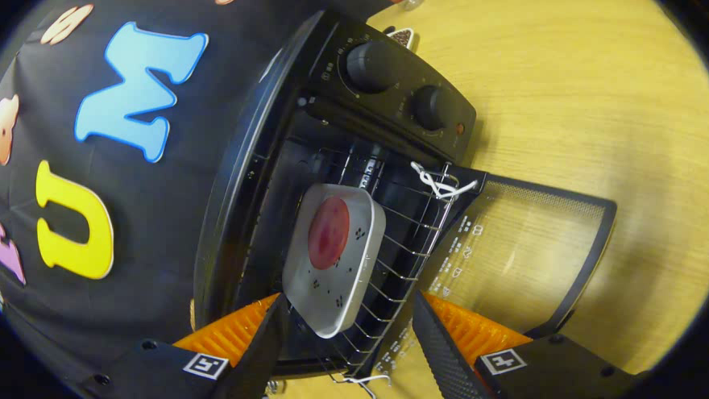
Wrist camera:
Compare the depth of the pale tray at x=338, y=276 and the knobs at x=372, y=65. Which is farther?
The farther one is the pale tray.
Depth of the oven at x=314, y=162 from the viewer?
I'd say 374mm.
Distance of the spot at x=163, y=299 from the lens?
Estimated at 520mm.
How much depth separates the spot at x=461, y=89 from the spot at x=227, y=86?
249mm.
